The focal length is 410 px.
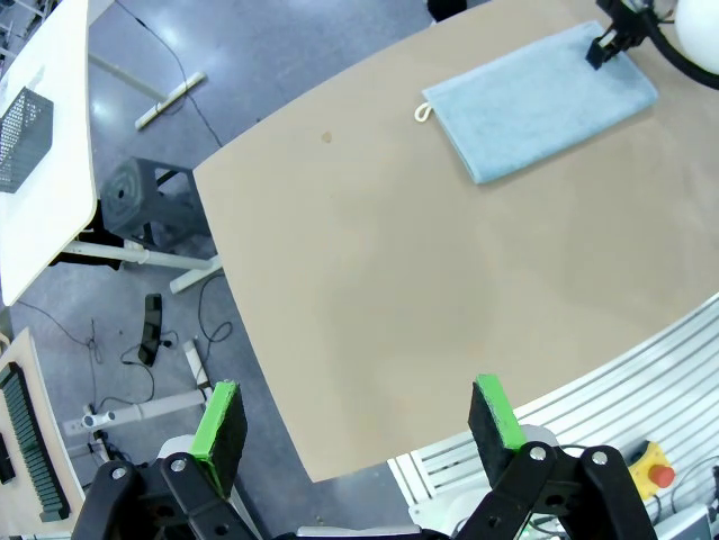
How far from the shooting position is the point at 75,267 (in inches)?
81.38

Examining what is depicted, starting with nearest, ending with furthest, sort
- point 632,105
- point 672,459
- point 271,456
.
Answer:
point 632,105 → point 672,459 → point 271,456

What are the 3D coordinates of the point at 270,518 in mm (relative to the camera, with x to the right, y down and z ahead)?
(-400, 1114, 1572)

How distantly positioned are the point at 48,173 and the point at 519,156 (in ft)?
3.90

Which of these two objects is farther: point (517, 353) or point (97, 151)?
point (97, 151)

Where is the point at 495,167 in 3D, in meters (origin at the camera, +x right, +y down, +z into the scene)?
(0.196, -0.149, 0.556)

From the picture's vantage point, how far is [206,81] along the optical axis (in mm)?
1881

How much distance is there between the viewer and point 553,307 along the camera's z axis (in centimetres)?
51.8

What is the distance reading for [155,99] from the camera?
1841 mm

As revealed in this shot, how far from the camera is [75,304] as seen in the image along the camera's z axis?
2044 millimetres

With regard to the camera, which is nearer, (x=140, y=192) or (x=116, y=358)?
(x=140, y=192)

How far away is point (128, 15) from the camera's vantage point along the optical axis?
7.347 feet

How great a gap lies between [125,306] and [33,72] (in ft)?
4.17

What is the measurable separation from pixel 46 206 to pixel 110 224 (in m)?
0.55

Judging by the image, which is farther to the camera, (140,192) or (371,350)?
(140,192)

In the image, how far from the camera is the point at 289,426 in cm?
61.1

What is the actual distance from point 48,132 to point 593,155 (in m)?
1.36

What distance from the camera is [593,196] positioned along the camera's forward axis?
1.680 feet

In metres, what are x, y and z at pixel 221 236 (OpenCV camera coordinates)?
(-0.241, -0.058, 0.683)

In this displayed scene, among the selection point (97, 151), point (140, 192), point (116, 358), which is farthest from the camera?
point (97, 151)

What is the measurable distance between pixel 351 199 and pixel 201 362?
1403mm

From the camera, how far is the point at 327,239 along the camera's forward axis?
0.62 m

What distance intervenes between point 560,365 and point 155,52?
263.6 centimetres
